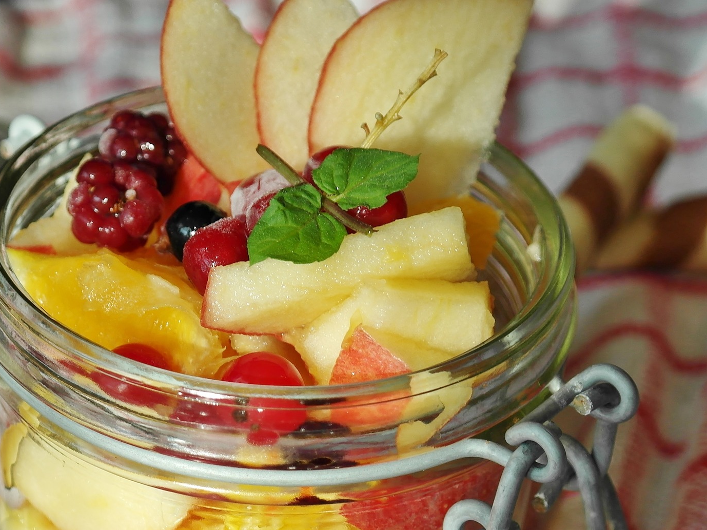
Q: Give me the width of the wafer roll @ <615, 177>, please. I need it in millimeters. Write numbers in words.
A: Fifteen millimetres.
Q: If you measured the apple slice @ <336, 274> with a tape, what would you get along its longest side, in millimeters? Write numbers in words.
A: Forty-one millimetres.
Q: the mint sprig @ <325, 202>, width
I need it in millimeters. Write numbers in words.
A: Eighteen millimetres.
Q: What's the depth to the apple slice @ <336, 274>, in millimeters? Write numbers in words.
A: Two hundred thirty-three millimetres.
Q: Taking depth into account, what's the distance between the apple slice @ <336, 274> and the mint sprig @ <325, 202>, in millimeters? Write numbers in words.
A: Eleven millimetres.
